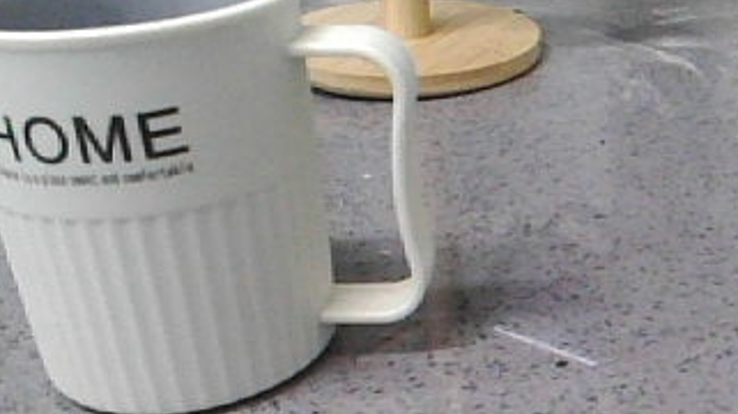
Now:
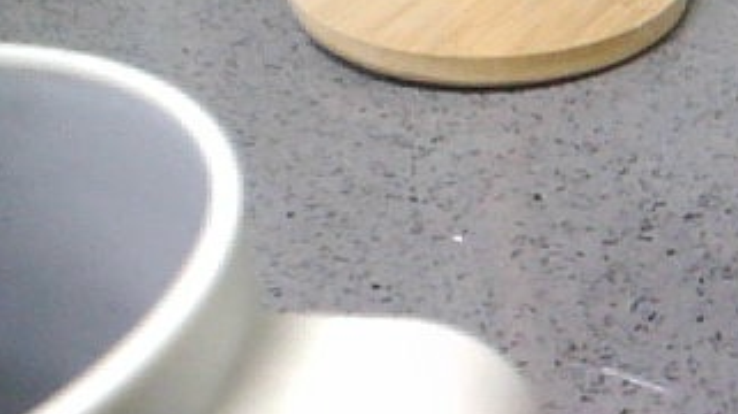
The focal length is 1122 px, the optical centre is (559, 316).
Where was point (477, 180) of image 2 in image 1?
hidden
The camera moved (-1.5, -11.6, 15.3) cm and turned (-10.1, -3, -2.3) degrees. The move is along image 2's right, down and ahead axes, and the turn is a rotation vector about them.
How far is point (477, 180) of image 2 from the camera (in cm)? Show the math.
Same point in image 1: hidden, so can't triangulate
Estimated depth ≈ 27.4 cm
